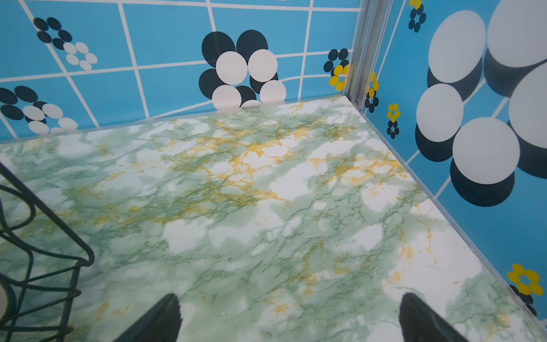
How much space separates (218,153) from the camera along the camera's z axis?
0.35 meters

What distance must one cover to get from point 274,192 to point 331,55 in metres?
0.31

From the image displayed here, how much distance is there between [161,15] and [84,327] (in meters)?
0.38

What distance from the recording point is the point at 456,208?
313mm

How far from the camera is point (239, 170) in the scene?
1.074 ft

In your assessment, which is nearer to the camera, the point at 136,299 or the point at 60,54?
the point at 136,299

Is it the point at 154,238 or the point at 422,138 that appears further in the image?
the point at 422,138

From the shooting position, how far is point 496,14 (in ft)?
0.80

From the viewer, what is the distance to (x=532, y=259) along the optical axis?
0.769 ft

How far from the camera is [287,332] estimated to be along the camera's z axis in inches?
7.74

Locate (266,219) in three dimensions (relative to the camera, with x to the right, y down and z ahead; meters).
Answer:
(-0.007, 0.055, 0.274)

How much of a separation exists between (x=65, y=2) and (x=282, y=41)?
311 mm

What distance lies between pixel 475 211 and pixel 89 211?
0.49 meters

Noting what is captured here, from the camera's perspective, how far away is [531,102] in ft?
0.74

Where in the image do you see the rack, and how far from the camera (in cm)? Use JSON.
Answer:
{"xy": [50, 231], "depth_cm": 26.2}

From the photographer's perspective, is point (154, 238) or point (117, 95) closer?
point (154, 238)

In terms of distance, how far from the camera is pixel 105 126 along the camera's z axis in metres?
0.39

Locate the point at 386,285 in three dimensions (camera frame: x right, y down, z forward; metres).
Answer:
(0.115, 0.109, 0.223)
